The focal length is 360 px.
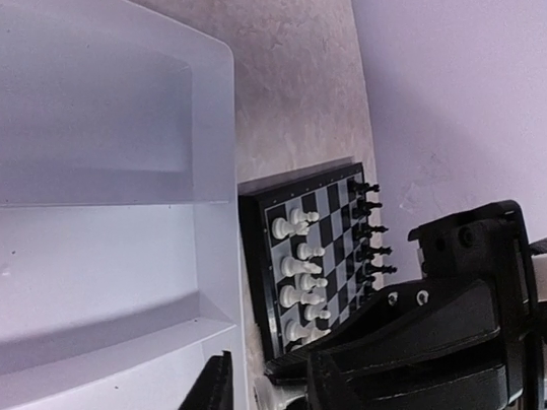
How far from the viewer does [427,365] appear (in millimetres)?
107

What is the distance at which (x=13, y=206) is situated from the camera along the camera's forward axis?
13.6 cm

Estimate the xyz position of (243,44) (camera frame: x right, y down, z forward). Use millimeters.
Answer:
(-27, -143, 296)

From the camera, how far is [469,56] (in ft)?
1.838

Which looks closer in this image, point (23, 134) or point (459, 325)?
point (459, 325)

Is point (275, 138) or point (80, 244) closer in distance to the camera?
point (80, 244)

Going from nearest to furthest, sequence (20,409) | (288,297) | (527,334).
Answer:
(527,334) → (20,409) → (288,297)

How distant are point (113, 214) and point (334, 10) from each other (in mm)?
486

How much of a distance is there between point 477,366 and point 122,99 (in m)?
0.215

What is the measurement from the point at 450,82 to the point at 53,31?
646mm

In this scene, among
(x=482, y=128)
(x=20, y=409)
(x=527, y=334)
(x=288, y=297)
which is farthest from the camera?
(x=482, y=128)

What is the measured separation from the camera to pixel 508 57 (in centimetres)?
52.0

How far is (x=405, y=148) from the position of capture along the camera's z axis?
26.12 inches

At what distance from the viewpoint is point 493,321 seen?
3.93 inches

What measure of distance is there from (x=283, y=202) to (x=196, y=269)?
108 millimetres

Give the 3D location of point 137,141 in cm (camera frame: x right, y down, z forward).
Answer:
(-8.1, -3.7, 20.1)

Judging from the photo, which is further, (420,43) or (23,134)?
(420,43)

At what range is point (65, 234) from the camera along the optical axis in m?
0.160

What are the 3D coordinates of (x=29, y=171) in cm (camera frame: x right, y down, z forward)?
(-11.6, -1.5, 14.3)

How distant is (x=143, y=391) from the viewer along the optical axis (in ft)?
0.630

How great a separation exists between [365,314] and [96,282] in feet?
0.448

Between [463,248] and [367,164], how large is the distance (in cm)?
48.3

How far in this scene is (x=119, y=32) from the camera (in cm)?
18.6
